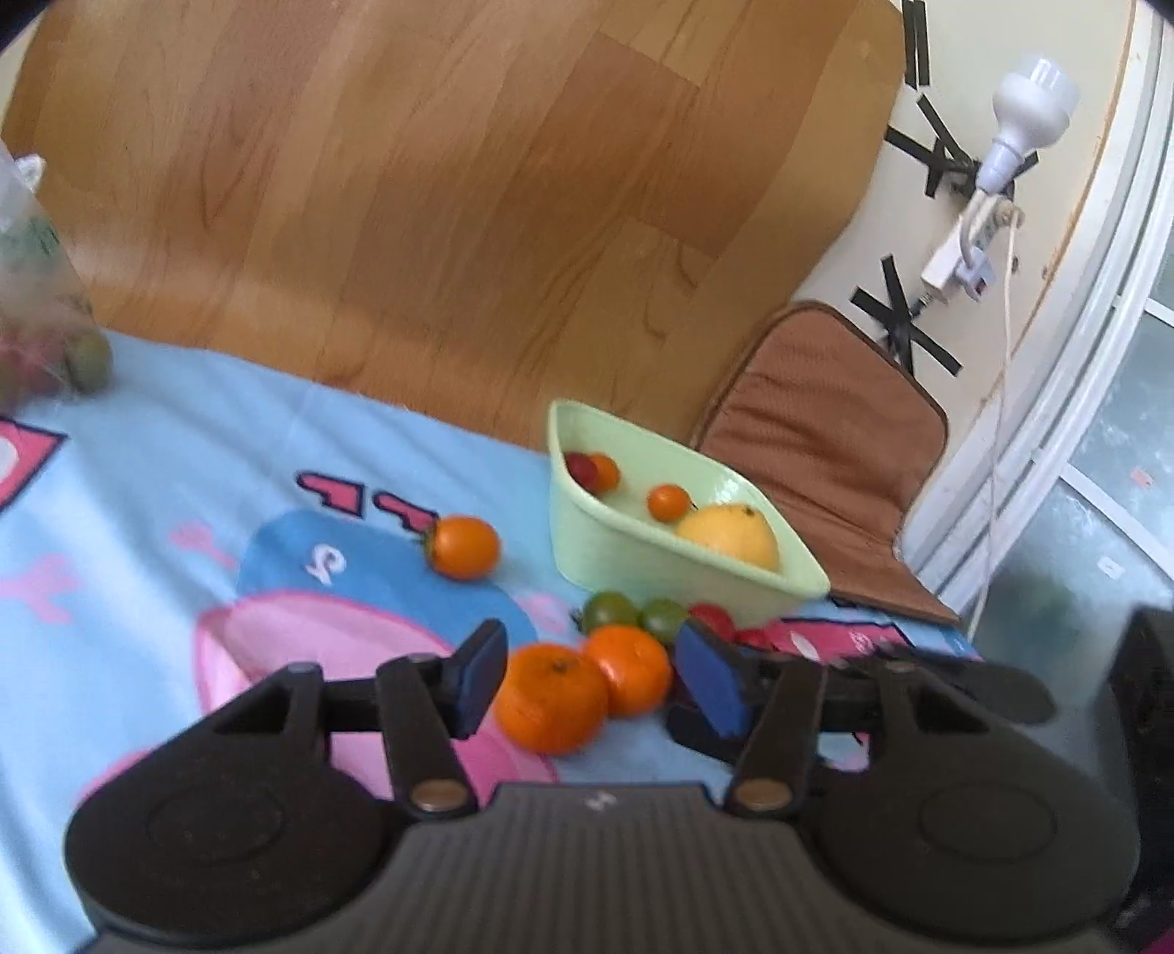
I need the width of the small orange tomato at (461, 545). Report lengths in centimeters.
3.7 centimeters

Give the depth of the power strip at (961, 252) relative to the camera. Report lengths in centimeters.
41.0 centimeters

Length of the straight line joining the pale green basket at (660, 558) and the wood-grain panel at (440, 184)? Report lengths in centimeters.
30.5 centimeters

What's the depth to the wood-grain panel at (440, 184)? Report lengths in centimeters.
33.7 centimeters

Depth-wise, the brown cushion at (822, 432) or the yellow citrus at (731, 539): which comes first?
The yellow citrus

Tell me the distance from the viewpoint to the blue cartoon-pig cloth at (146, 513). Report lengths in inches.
6.7 inches

